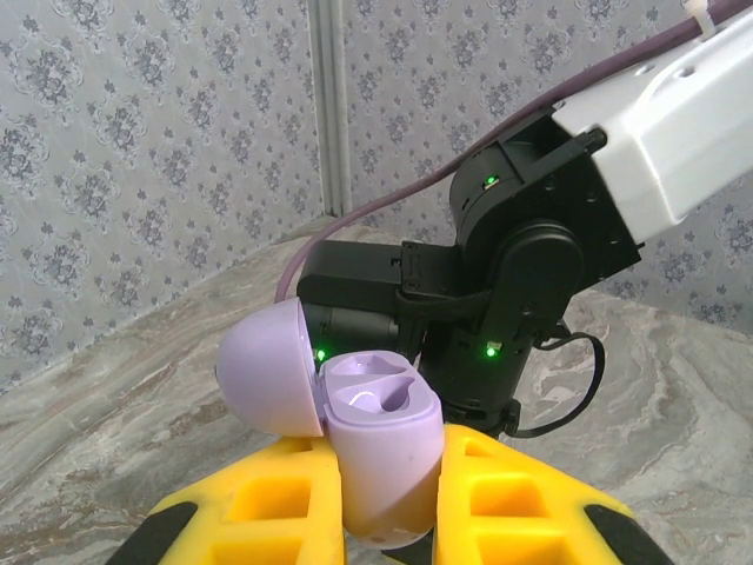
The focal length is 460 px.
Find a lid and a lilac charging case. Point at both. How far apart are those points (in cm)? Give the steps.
Lid: at (265, 356), depth ~ 7.5 cm
Lilac charging case: at (395, 473), depth ~ 7.5 cm
Offset in the image plane ~ 2.9 cm
Depth offset = 7.5 - 7.5 = 0.0 cm
Distance = sqrt(offset in the image plane**2 + depth offset**2) = sqrt(2.9**2 + 0.0**2) = 2.9 cm
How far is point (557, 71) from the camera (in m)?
0.618
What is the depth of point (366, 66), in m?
0.768
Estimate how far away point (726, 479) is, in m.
0.399
